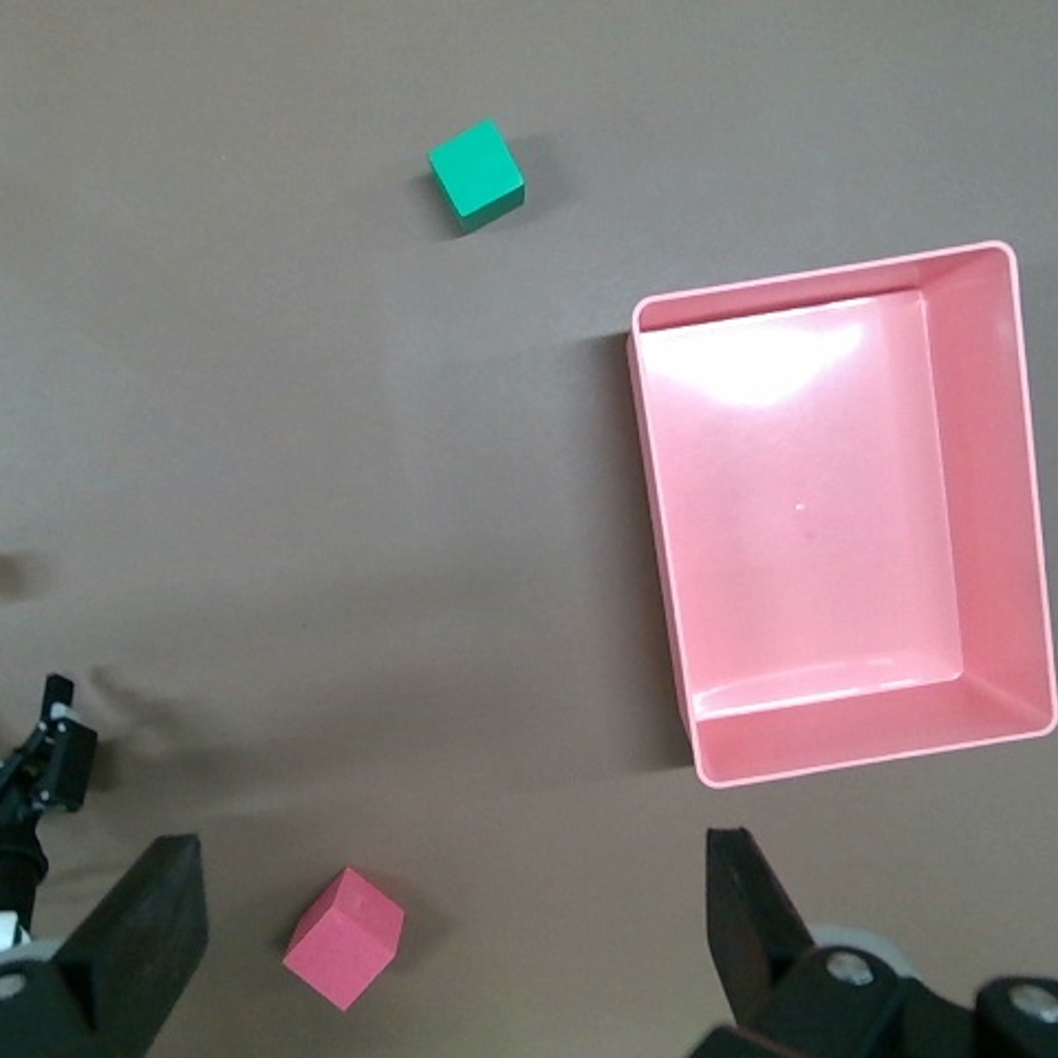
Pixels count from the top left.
Toward the green cube near (479, 177), the glossy pink plastic bin near (838, 417) must move in the image in this vertical direction: up.
The horizontal direction the glossy pink plastic bin near (838, 417) must move in the image to reach the green cube near (479, 177) is left.
